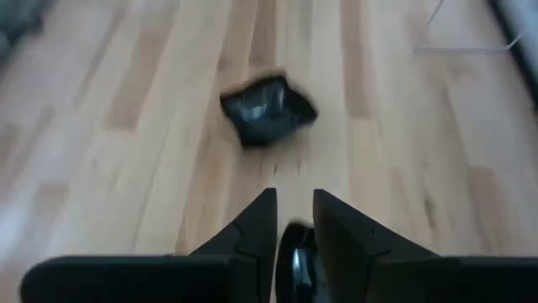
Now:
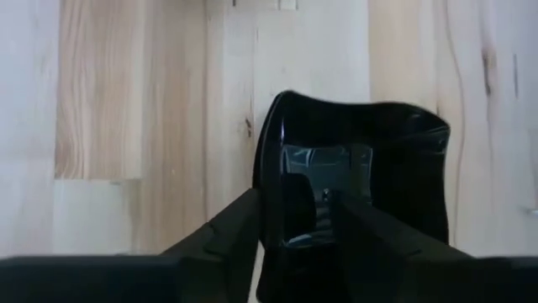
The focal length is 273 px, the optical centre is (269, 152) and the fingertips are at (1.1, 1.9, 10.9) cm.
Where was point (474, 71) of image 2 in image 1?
[419, 210]
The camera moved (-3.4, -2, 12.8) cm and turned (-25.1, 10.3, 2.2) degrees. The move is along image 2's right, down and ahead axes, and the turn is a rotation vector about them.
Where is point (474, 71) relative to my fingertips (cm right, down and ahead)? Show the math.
In image 1: (419, 210)
Lens distortion: small
Without the rotation = (419, 210) rotated by (25.1, -10.3, -2.2) degrees = (360, 84)
Shift in x = 360 - 474 = -114 px
Pixels from centre = 360 - 269 = 91 px
Depth = (focal length * move right - pixels from centre * move ahead) / shift = (273 * (-3.4) - 91 * 12.8) / (-114) = (-928.2 - 1164.8) / (-114) = -2093 / (-114) = 18.4 cm
Right of the camera ~ 14.0 cm
Down from the camera ~ -5.5 cm
Offset = (right, down, depth) - fingertips = (14.0, -5.5, 18.4) - (1.1, 1.9, 10.9) = (12.9, -7.4, 7.5) cm
Would the fingertips close on that exact spot? no
